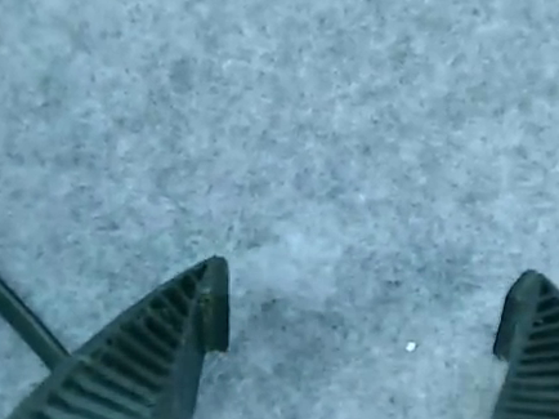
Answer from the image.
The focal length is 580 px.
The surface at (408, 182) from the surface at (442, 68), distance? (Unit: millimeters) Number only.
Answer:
26
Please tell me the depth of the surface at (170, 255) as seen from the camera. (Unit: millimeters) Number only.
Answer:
133
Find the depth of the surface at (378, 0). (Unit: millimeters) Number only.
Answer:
125
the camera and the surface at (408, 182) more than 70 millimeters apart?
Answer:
yes
